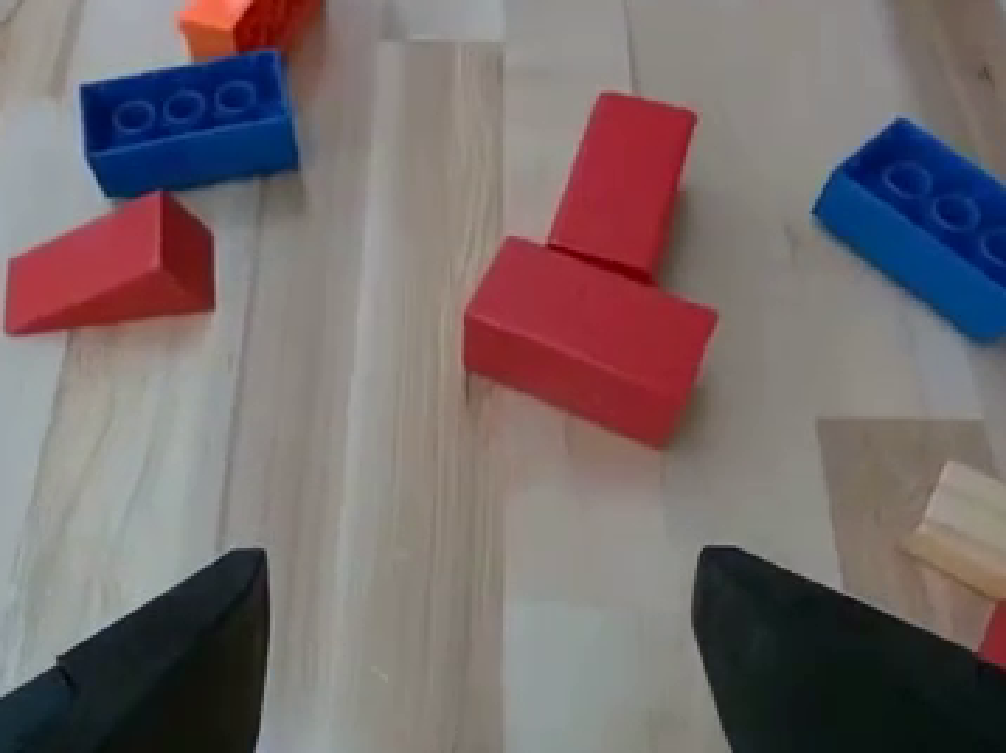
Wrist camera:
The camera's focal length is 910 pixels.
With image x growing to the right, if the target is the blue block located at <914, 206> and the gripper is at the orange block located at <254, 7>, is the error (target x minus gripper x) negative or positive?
Positive
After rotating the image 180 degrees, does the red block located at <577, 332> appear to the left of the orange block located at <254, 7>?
Yes
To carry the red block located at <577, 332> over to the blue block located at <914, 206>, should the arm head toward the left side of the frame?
No
